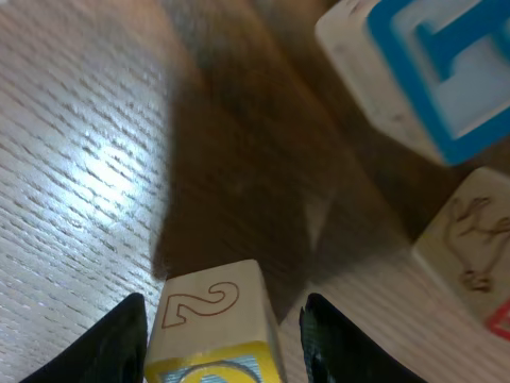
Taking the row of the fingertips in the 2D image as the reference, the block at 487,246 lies above it.
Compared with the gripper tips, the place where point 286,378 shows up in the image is lower.
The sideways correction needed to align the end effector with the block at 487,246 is 6.0 centimetres right.
